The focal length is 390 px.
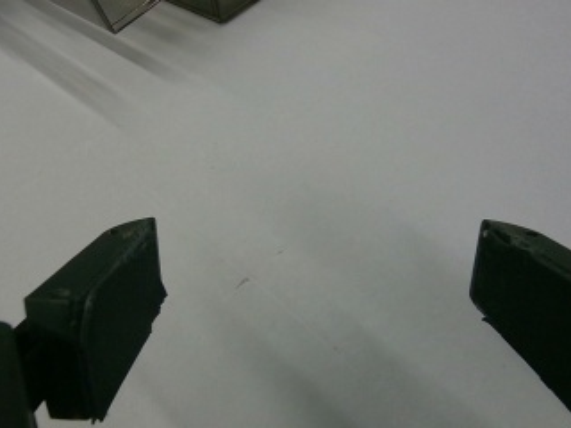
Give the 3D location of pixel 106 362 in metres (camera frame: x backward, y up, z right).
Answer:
(-0.067, -0.026, -0.031)

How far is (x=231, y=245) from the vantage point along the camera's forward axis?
6.16 inches

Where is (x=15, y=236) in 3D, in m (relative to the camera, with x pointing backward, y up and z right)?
(-0.171, -0.010, -0.121)

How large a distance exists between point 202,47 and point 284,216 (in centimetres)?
14.2

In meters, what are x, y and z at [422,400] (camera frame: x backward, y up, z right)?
(-0.118, -0.057, 0.041)

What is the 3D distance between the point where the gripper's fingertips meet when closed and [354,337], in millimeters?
43

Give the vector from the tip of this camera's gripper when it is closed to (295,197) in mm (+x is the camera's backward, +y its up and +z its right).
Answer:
(-54, 14, -4)

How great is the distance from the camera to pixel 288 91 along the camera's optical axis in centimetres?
20.7

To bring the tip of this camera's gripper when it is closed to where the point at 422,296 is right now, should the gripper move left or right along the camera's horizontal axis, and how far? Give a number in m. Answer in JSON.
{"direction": "right", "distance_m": 0.040}

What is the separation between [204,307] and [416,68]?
0.163 metres

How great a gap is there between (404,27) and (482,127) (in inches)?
3.53

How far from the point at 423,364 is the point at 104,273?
0.332ft

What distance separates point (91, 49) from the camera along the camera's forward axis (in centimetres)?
25.4

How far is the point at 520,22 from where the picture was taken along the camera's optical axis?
22.1 centimetres

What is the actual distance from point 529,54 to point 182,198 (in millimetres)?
193

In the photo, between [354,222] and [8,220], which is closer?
[354,222]

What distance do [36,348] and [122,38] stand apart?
0.251 metres

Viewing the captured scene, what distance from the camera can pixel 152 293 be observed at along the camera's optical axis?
0.284ft

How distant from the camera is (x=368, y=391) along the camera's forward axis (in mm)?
121

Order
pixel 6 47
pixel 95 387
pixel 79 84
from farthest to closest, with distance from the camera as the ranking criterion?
pixel 6 47, pixel 79 84, pixel 95 387

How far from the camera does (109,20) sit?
19.5 centimetres

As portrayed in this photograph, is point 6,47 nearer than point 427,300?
No

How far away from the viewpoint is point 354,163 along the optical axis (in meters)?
0.174

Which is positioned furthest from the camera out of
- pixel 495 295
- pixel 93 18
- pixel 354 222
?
pixel 93 18

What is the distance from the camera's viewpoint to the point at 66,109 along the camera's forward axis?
0.220 m

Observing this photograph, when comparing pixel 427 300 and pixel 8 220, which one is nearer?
pixel 427 300

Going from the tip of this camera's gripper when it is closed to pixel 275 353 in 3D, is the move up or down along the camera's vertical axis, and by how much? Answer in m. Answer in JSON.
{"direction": "down", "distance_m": 0.041}
